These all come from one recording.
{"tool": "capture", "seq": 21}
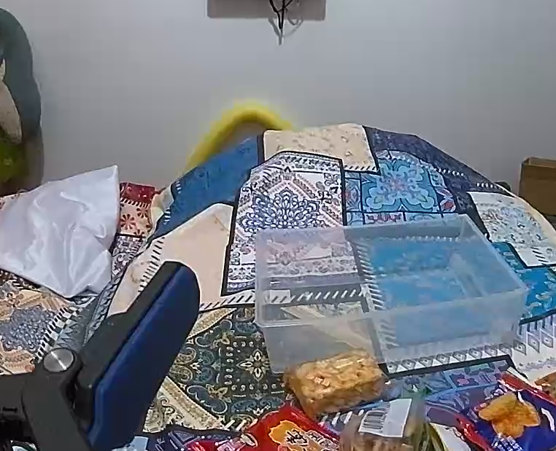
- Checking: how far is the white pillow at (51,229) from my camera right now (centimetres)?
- 94.0 cm
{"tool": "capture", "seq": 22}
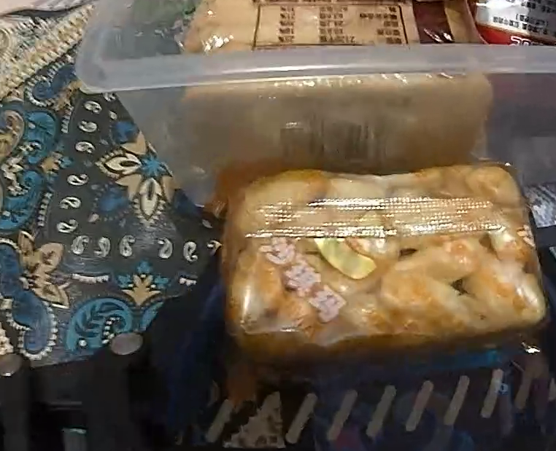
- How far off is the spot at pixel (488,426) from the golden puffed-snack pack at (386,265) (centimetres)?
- 5.6 cm
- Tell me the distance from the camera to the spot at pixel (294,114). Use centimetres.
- 9.4 cm
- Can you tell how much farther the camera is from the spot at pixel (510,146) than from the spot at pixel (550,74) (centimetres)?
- 3.1 cm
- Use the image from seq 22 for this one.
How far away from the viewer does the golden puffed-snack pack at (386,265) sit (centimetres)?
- 9.5 cm
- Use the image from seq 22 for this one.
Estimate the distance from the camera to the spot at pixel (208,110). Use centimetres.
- 9.2 cm
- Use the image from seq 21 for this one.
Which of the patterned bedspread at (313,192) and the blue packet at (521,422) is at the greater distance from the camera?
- The patterned bedspread
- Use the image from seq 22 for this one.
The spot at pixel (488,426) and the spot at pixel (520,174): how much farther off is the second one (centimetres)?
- 2.1 cm
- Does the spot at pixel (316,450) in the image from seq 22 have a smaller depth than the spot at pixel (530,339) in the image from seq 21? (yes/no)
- Yes
